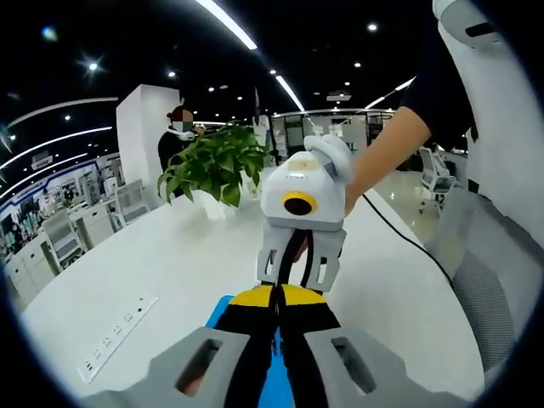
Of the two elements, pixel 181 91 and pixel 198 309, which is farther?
pixel 181 91

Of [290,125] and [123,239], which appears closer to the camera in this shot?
[123,239]

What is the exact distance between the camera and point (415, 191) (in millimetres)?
2966

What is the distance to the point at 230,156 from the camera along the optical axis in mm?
494

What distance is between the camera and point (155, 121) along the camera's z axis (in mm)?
2438

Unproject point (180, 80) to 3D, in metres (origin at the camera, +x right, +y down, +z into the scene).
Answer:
(-1.947, -2.545, 2.633)

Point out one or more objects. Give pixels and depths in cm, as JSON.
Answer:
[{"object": "potted plant", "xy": [217, 165], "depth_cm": 51.4}]

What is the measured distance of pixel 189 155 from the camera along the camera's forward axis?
0.555 m

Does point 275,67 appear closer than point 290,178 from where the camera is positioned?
No

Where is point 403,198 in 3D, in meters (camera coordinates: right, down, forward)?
(2.390, -0.115, 2.751)

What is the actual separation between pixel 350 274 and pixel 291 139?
18.487ft

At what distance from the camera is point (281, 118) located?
5257 millimetres

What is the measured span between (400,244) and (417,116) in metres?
0.295

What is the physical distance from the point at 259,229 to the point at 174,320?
0.359 metres

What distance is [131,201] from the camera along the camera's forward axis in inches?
73.99

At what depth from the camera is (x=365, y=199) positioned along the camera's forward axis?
2.109 ft

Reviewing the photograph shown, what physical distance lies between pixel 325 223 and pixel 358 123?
6.152m

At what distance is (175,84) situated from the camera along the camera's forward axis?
2641 mm
